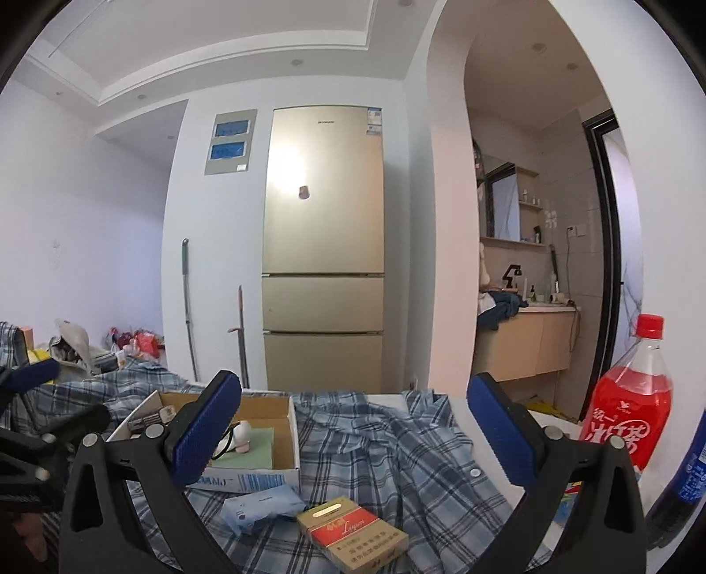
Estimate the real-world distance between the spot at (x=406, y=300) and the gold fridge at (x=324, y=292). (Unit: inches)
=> 28.6
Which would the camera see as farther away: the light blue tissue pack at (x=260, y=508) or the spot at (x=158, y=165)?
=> spot at (x=158, y=165)
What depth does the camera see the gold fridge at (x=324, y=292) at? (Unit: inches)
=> 44.5
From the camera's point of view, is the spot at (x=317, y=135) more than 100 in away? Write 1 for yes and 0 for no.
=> 0
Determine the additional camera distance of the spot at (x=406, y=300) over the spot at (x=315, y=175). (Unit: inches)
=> 23.7
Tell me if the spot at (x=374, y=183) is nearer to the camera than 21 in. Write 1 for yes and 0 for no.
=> 0
